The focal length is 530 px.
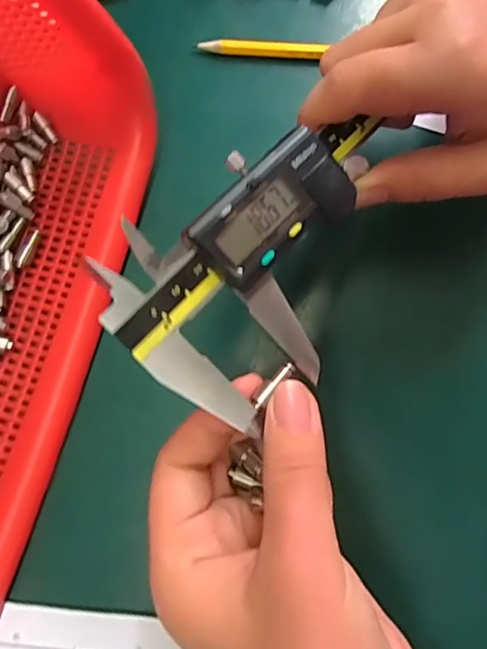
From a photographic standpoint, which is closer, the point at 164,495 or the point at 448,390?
the point at 164,495

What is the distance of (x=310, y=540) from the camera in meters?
0.160

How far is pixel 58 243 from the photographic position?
262 millimetres

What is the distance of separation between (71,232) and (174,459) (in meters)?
0.126

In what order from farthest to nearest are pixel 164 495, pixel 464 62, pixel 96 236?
pixel 96 236 > pixel 164 495 > pixel 464 62

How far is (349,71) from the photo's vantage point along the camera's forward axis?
0.166 m

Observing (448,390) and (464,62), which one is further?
(448,390)

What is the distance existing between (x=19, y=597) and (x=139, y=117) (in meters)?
0.211

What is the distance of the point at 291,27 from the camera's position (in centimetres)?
26.6

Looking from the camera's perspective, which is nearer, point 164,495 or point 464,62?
point 464,62

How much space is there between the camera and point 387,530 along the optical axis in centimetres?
24.8

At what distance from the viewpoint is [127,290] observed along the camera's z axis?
17.0 cm

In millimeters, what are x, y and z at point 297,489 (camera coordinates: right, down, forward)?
(17, 45, 168)

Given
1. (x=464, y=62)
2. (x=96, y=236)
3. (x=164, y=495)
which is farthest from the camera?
(x=96, y=236)

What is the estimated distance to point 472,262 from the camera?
0.856 feet

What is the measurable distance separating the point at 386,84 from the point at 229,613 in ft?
0.554

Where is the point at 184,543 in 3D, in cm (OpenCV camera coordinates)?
(-1.7, 6.4, 18.7)

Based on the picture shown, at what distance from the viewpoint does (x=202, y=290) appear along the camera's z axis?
17.8 cm

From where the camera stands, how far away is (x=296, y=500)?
0.544 ft

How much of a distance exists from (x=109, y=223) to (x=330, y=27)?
0.161 m

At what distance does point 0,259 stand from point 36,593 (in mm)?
143

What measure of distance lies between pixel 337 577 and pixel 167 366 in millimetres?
75

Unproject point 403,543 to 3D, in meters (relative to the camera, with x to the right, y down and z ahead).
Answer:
(0.069, 0.087, 0.245)
